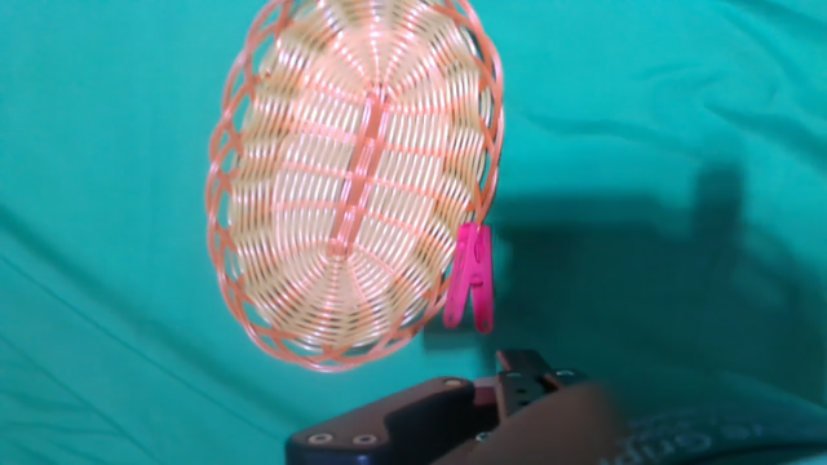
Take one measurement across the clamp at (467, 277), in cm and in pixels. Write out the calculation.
True size: about 2.2 cm
Opposite edges: (450, 277), (491, 277)
Size in pixels = 491 - 450 = 41 px
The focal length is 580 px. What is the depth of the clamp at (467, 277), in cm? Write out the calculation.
Distance from the camera = focal length * true size / size in pixels = 580 * 2.2 / 41 = 31.1 cm
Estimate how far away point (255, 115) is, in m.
0.316
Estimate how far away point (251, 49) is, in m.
0.303
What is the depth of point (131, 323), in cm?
37.6
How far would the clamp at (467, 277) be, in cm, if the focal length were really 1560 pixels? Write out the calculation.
Distance from the camera = focal length * true size / size in pixels = 1560 * 2.2 / 41 = 83.7 cm
